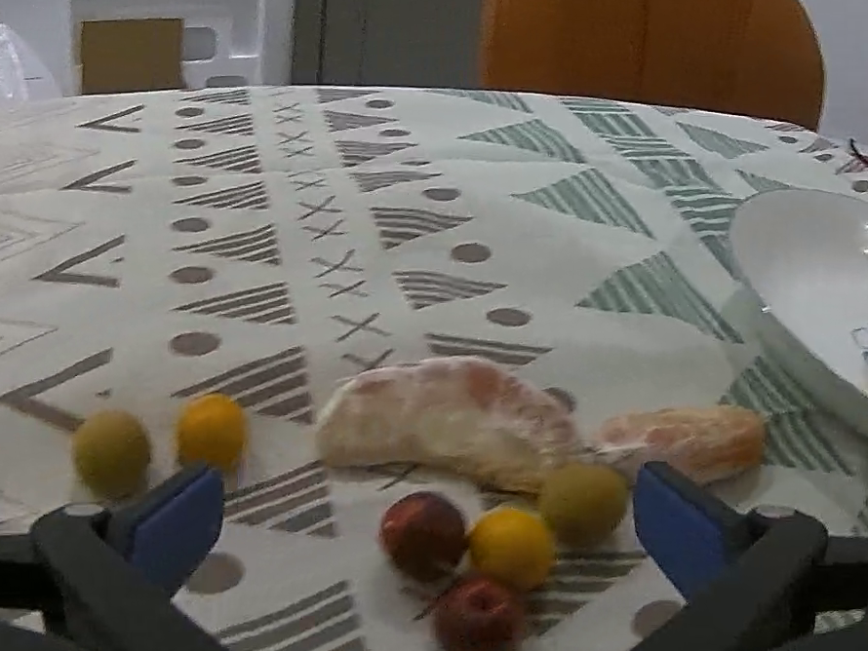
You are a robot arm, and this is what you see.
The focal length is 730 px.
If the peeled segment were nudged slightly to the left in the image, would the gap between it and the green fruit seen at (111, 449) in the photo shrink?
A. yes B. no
A
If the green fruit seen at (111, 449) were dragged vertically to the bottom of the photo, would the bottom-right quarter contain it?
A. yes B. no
B
